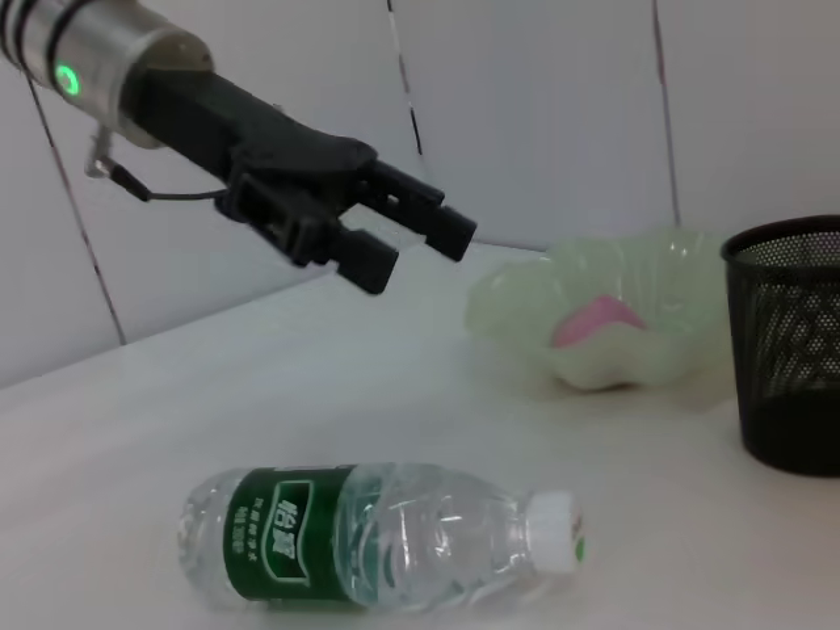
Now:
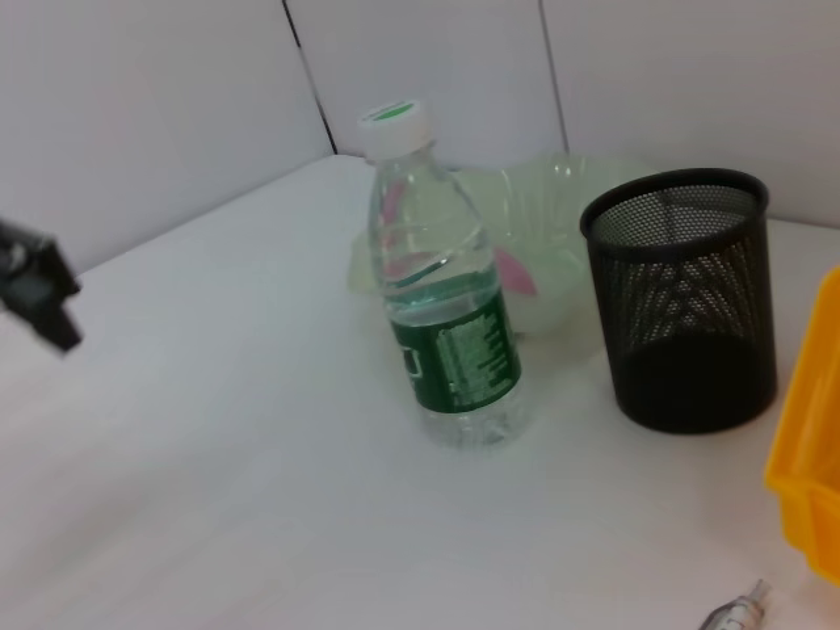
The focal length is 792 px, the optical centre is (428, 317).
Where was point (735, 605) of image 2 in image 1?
out of view
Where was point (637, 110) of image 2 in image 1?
[757, 197]
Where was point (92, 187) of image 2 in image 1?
[217, 241]
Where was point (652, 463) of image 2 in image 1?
[783, 497]
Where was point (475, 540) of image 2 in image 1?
[593, 548]
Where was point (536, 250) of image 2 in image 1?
[648, 317]
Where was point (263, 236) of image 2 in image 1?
[369, 299]
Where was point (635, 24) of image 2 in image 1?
[763, 113]
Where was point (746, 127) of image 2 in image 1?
out of view
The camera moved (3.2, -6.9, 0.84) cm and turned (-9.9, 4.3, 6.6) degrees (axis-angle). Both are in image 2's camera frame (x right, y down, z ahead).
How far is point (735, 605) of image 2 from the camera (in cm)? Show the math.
In image 1: out of view, so can't triangulate
Estimated depth ≈ 29.0 cm
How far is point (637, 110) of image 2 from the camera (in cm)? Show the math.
In image 1: (757, 197)
Lens distortion: small
With the camera's turn undone = (757, 197) rotated by (9.9, -4.3, -6.6) degrees = (679, 22)
Parallax in y = 22 − 110 = -88 px
Pixels from centre = 22 − 317 = -295 px
Depth = (focal length × move down − pixels from centre × move ahead) / parallax = (792 × (-6.9) − (-295) × 0.84) / (-88) = (-5464.8 − (-247.8)) / (-88) = -5217 / (-88) = 59.3 cm
